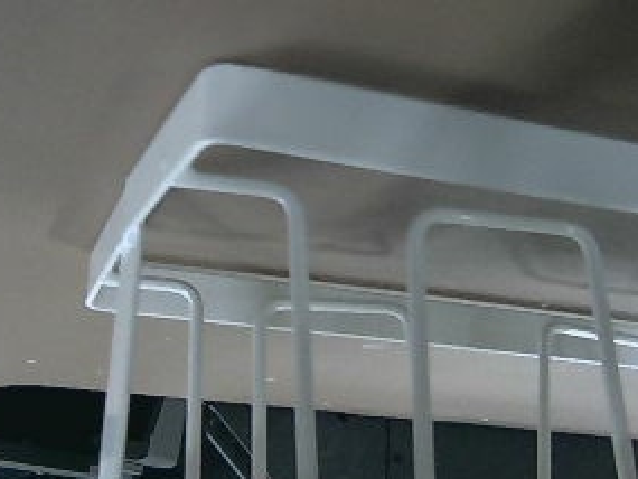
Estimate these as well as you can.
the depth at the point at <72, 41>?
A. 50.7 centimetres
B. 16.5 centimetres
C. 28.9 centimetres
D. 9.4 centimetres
B
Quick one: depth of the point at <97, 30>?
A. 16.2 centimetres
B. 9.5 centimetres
A
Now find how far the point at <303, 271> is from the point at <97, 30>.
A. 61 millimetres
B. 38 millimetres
A
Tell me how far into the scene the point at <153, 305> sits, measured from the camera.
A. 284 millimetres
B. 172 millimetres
A
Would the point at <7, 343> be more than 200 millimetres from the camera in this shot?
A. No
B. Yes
B
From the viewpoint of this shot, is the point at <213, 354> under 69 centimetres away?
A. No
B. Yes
B
